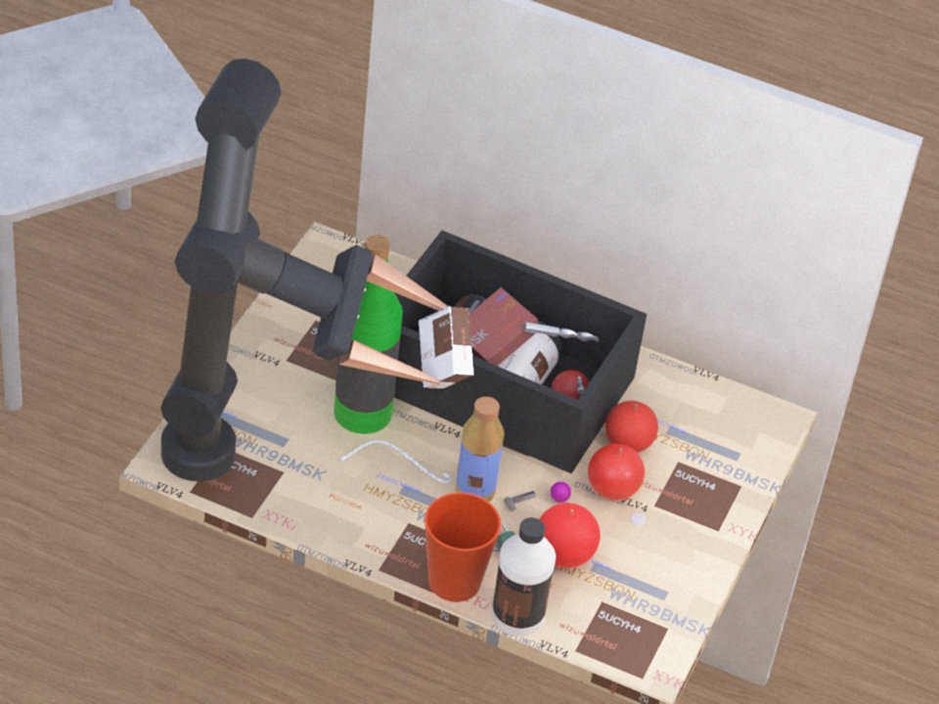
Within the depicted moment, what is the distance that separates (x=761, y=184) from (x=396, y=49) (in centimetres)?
54.0

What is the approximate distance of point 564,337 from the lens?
3259mm

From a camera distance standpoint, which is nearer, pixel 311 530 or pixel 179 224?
pixel 311 530

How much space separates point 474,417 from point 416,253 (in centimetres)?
68.0

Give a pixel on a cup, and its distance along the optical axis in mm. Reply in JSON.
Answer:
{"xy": [460, 544], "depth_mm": 3083}

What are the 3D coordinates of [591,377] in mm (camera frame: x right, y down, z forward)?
(161, 34, 3344)

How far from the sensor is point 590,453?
10.672 ft

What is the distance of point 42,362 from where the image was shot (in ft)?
14.38

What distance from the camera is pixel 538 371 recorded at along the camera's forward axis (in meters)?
3.27

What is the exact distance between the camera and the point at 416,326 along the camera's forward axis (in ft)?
11.04

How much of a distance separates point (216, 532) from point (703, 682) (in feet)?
2.73

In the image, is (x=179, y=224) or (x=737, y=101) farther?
(x=179, y=224)

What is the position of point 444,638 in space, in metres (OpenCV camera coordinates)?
(-0.040, 0.459, 4.037)

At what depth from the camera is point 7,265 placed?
4057 millimetres

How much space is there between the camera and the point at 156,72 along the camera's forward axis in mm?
4241

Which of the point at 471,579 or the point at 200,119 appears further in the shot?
the point at 471,579

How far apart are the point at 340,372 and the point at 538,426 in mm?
259

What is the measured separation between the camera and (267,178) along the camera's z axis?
4.77m
